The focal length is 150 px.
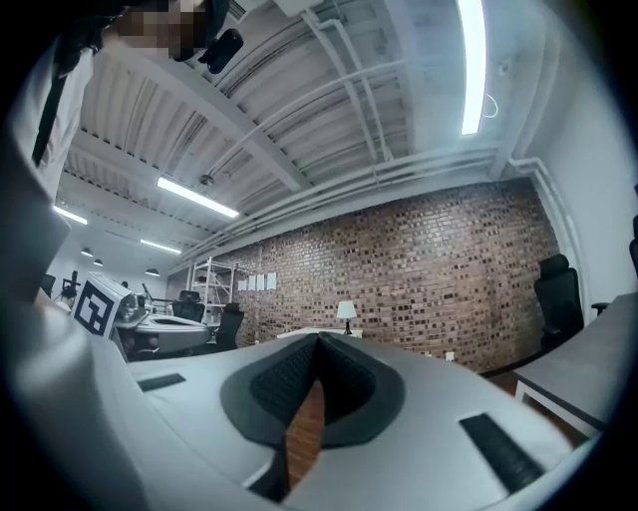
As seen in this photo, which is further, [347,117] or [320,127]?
[320,127]

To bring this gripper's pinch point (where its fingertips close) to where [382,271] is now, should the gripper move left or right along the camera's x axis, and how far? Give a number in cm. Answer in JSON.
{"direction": "right", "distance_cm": 77.1}

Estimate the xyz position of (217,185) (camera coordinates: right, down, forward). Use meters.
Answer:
(-1.602, -1.111, 2.027)

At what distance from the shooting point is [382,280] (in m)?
1.664

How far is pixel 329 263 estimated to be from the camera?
2041mm

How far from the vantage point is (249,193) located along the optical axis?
2303 millimetres

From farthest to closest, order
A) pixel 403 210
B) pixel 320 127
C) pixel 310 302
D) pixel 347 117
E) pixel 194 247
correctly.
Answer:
pixel 194 247, pixel 310 302, pixel 403 210, pixel 320 127, pixel 347 117

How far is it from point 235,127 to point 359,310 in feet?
7.628

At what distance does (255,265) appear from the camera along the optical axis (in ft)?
9.046

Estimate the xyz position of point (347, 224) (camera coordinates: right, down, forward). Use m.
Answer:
(0.416, -0.425, 2.055)

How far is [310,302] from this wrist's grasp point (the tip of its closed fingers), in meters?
2.024

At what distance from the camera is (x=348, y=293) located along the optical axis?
1819 millimetres

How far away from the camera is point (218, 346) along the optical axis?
1.643 meters

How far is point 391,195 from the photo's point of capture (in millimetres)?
1819

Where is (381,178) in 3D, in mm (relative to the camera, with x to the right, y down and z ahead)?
(753, -903, 1590)

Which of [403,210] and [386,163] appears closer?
[386,163]

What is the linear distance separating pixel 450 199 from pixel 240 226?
3.444 meters

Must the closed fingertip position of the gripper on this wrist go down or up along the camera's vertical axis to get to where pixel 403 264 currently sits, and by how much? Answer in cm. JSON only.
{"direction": "down", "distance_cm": 6.9}

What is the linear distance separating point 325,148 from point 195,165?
1.795 metres

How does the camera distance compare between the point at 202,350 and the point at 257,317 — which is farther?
the point at 257,317

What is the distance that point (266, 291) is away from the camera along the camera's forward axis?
246.2 cm

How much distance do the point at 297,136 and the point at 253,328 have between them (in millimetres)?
2992

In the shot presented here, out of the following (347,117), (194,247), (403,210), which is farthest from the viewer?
(194,247)

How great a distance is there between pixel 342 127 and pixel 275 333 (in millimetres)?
2933

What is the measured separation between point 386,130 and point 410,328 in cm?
224.5

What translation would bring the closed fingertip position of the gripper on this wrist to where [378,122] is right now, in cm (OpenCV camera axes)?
(54.4, -122.3, 91.5)

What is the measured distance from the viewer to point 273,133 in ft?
4.567
